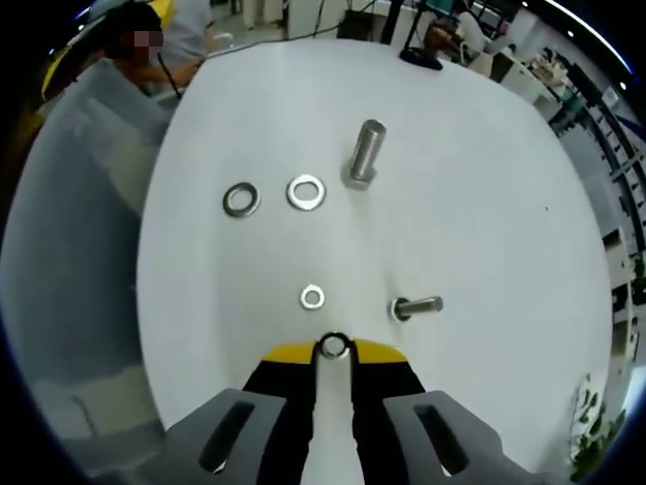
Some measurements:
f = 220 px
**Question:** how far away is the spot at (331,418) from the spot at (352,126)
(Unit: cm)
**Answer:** 28.8 cm.

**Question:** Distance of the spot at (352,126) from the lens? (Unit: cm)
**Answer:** 22.6 cm.

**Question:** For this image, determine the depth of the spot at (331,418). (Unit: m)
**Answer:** 0.131 m.

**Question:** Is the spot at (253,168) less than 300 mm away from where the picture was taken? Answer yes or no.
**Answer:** Yes.

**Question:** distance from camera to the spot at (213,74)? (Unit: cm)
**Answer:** 26.6 cm.

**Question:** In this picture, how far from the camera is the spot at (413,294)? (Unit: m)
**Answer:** 0.168 m.

